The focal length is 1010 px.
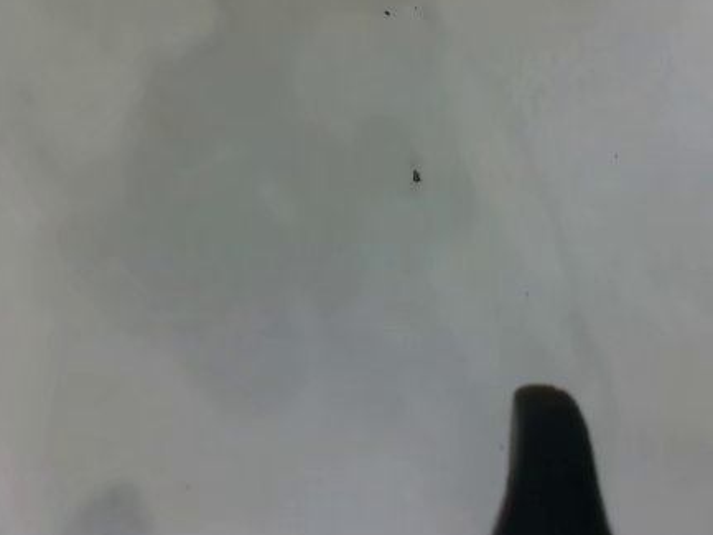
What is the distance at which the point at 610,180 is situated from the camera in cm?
43.3

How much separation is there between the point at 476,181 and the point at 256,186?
97 millimetres

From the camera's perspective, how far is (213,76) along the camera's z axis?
13.20 inches

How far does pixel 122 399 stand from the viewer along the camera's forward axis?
0.296m

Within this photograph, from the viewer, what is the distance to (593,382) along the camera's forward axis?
40.2 cm

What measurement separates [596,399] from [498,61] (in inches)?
5.62

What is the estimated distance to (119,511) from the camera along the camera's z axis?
0.289m

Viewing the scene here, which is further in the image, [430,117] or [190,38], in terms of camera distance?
[430,117]

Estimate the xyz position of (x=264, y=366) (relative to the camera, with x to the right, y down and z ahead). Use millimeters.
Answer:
(-29, 31, 323)

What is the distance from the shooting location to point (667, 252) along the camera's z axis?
0.444 m

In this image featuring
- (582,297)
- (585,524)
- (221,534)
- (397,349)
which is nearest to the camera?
(585,524)

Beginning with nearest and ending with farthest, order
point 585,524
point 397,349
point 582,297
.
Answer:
point 585,524 < point 397,349 < point 582,297

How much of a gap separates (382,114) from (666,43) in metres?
0.180

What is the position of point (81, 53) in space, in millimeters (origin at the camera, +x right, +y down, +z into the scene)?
(-84, -66, 312)

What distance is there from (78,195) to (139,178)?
0.020 meters

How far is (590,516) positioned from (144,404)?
220mm

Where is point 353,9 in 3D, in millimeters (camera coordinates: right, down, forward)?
(-1, -97, 375)

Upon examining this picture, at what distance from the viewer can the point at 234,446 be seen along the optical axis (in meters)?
0.312

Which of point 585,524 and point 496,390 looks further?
point 496,390

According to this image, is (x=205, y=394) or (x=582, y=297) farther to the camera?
(x=582, y=297)

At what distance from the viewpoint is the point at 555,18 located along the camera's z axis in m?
0.435

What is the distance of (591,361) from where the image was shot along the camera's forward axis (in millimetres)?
404

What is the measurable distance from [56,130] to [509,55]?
0.195 metres
